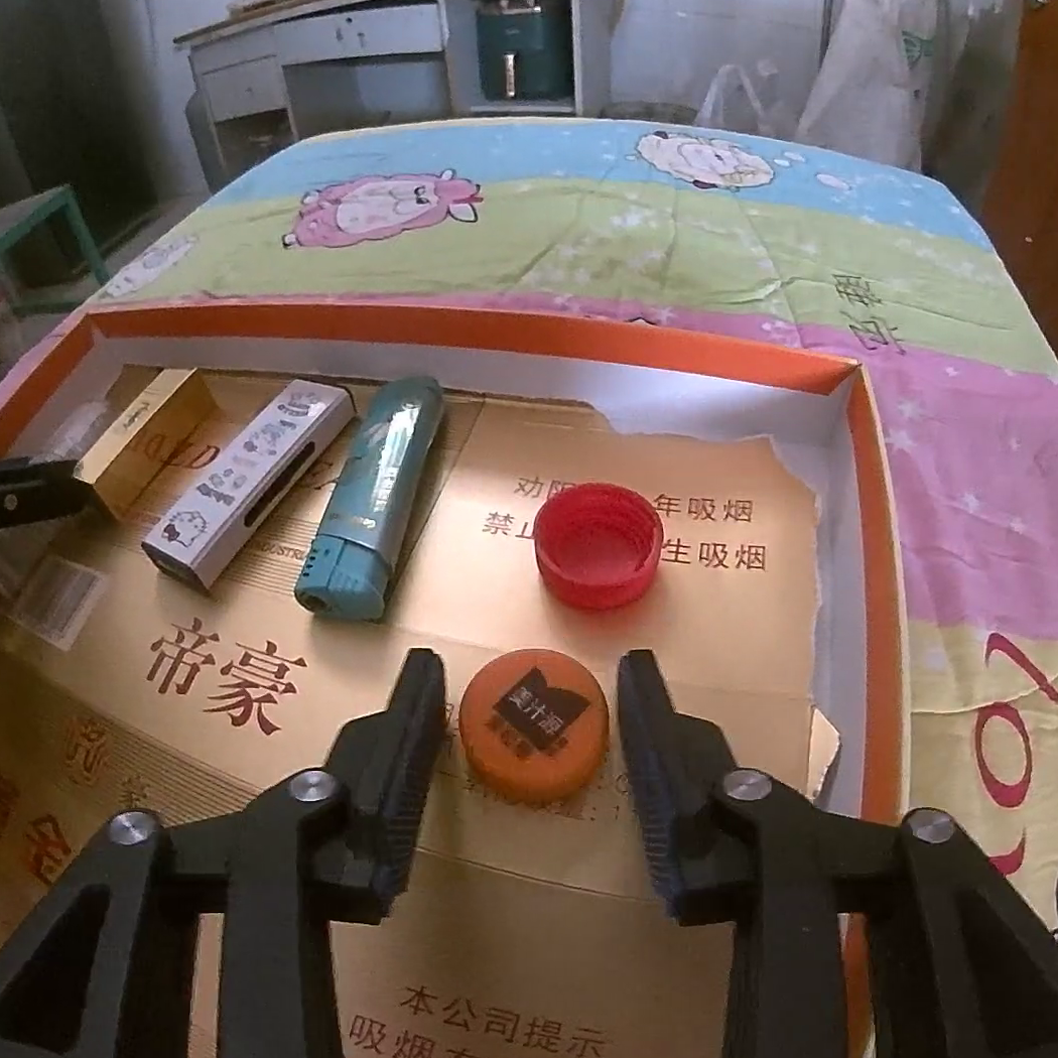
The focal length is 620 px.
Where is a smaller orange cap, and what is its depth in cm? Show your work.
Pixel: (533, 718)
Edge pixels: (458, 726), (609, 726)
Size in pixels = 609 - 458 = 151 px
Real size ~ 2.9 cm
Distance = focal length * real size / size in pixels = 620 * 2.9 / 151 = 11.9 cm
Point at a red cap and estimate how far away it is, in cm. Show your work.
Pixel: (600, 536)
Edge pixels: (535, 546), (661, 546)
Size in pixels = 661 - 535 = 126 px
Real size ~ 3.0 cm
Distance = focal length * real size / size in pixels = 620 * 3.0 / 126 = 14.8 cm
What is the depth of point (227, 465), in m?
0.169
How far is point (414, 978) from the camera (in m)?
0.095
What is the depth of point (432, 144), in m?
0.393
